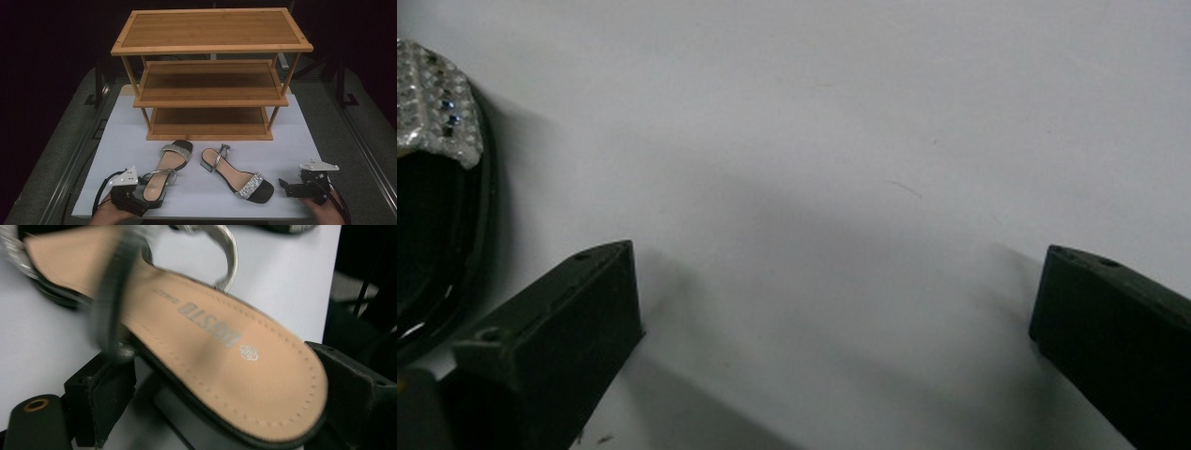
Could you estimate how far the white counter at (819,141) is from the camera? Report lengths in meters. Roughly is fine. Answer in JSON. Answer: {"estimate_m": 0.13}
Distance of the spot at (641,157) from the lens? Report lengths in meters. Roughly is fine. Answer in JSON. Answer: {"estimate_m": 0.12}
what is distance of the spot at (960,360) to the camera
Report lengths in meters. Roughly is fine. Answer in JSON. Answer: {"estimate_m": 0.10}
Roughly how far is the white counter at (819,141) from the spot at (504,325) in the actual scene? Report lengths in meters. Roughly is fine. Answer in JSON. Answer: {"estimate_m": 0.09}
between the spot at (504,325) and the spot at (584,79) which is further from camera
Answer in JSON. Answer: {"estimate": "spot at (584,79)"}
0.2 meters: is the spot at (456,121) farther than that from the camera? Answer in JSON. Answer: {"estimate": false}
